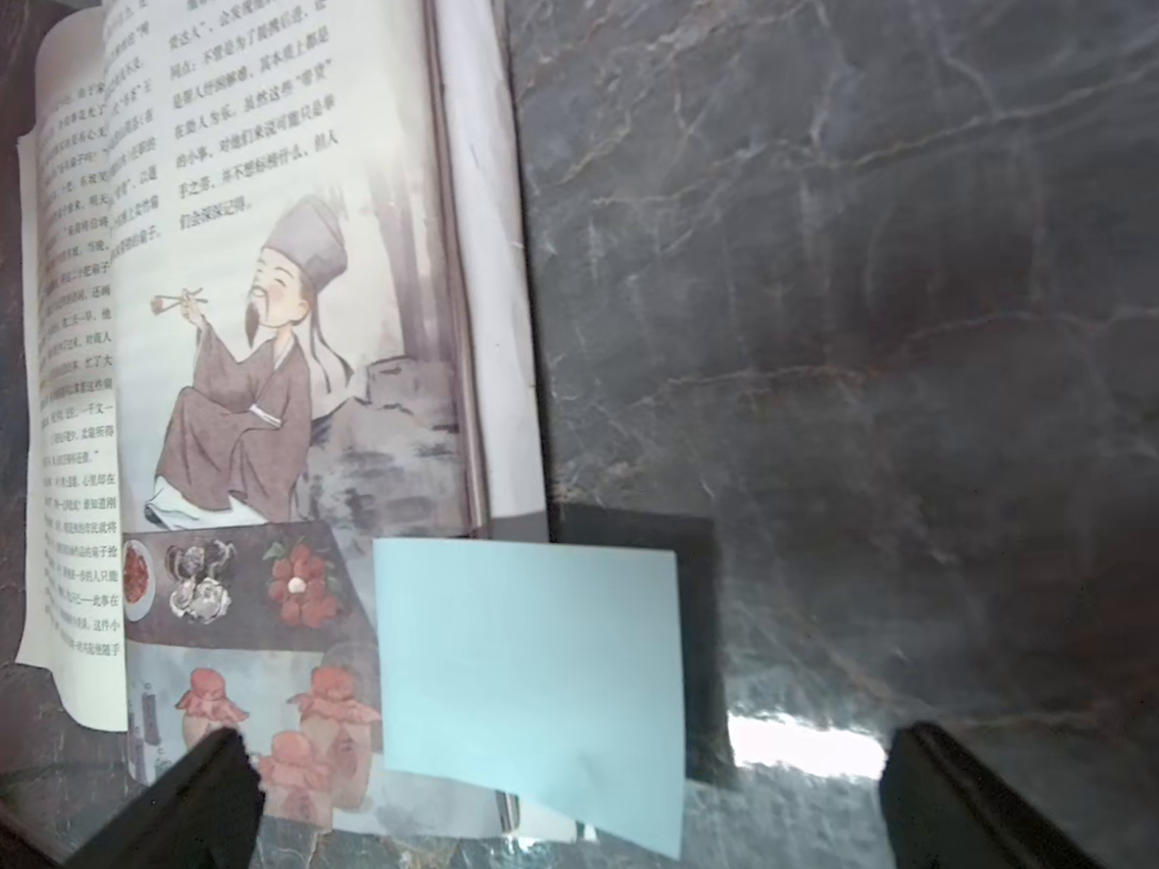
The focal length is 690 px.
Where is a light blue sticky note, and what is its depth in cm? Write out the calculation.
Pixel: (530, 650)
Opposite edges: (522, 799), (534, 544)
Span in pixels = √((534 - 522)² + (799 - 544)²) = 255 px
Actual span ≈ 5.4 cm
Depth = focal length × actual span / span in pixels = 690 × 5.4 / 255 = 14.6 cm
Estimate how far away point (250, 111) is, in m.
0.199
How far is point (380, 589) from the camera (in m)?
0.173
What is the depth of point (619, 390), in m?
0.152
